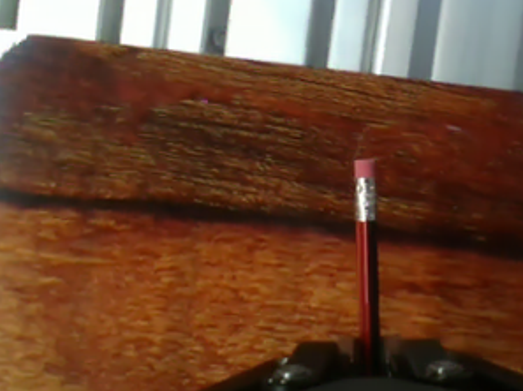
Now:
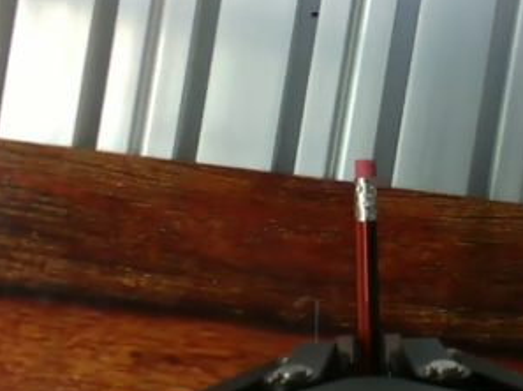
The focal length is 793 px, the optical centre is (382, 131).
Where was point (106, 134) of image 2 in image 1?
[337, 52]
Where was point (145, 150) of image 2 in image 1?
[379, 68]
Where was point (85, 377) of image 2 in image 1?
[323, 305]
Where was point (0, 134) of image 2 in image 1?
[228, 53]
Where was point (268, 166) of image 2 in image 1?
[510, 84]
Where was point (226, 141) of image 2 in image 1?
[463, 57]
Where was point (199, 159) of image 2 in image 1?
[436, 77]
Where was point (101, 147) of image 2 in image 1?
[333, 65]
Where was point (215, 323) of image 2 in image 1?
[456, 249]
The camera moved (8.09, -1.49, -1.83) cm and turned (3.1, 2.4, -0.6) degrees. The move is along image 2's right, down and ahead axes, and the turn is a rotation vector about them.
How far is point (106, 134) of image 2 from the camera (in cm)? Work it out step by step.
Match in image 1: (337, 52)
Lens distortion: small
With the camera's turn undone = (337, 52) rotated by (-3.1, -2.4, 0.6) degrees = (304, 94)
Parallax in x = 304 - 106 = 198 px
Pixels from centre = 304 - 382 = -78 px
Depth = (focal length × move right - pixels from centre × move ahead) / parallax = (793 × 8.09 - (-78) × (-1.83)) / 198 = (6415.37 - 142.74) / 198 = 6272.63 / 198 = 31.7 cm
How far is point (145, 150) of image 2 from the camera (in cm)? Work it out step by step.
Match in image 1: (379, 68)
Lens distortion: small
With the camera's turn undone = (379, 68) rotated by (-3.1, -2.4, 0.6) degrees = (346, 111)
Parallax in x = 346 - 145 = 201 px
Pixels from centre = 346 - 382 = -36 px
Depth = (focal length × move right - pixels from centre × move ahead) / parallax = (793 × 8.09 - (-36) × (-1.83)) / 201 = (6415.37 - 65.88) / 201 = 6349.49 / 201 = 31.6 cm
